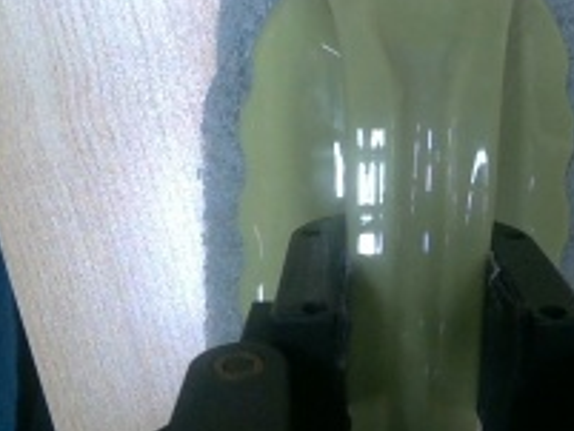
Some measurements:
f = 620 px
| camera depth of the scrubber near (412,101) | 85 millimeters |
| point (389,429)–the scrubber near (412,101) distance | 47 millimeters |
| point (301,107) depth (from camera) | 95 millimeters |
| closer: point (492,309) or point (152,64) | point (492,309) |
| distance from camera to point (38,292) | 157 millimeters |
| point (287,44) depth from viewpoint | 96 millimeters |
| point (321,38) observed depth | 92 millimeters |
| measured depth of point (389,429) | 87 millimeters |
